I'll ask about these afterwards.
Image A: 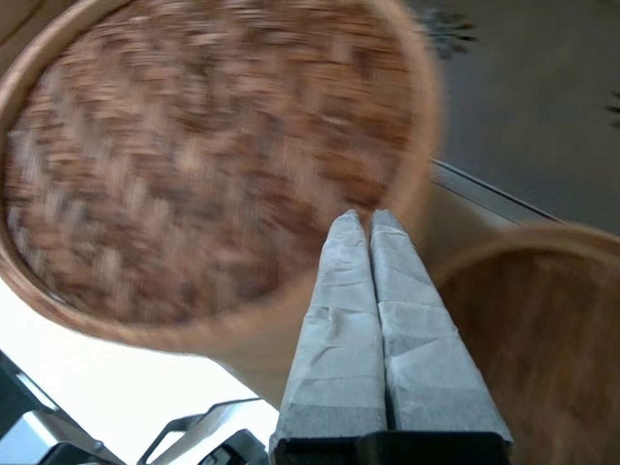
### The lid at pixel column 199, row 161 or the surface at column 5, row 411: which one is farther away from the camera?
the surface at column 5, row 411

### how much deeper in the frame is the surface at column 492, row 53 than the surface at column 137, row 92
25.4 centimeters

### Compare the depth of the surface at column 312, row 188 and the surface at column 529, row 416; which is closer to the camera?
the surface at column 312, row 188

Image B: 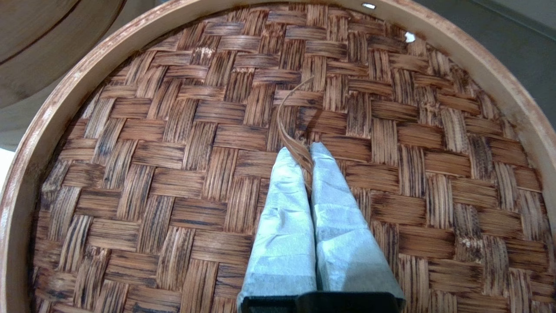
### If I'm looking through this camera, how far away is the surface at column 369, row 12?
17.6 centimeters

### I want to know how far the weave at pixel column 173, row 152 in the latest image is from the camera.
14.6 centimeters

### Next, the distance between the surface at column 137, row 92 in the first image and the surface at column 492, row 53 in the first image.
45.0 centimeters

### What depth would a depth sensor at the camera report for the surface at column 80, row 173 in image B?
14.7 centimeters

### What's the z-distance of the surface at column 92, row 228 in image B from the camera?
13.6 centimeters

